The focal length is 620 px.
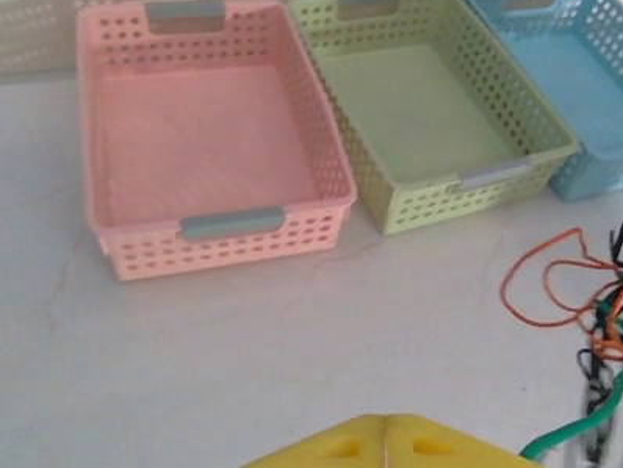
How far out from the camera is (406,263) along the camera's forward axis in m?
0.572

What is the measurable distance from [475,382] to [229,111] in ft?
1.233

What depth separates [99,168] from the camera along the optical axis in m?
0.555

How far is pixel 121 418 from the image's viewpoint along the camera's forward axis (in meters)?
0.469

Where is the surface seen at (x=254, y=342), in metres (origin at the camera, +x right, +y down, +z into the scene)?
(-0.046, 0.088, 0.513)

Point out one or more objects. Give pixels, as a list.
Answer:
- green cable (583, 426)

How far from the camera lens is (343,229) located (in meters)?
0.590

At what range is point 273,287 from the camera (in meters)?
0.546

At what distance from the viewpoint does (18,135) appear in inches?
24.69

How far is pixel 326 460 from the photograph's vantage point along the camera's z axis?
77mm

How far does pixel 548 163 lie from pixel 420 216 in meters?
0.136

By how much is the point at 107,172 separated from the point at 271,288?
0.638 feet

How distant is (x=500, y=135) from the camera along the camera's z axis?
678 mm

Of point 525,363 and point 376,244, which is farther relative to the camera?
point 376,244

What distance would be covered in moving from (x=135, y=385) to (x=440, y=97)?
0.458 metres

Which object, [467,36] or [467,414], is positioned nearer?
[467,414]

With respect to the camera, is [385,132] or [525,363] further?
[385,132]

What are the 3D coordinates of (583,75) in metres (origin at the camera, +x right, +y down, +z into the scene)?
(0.356, -0.208, 0.770)
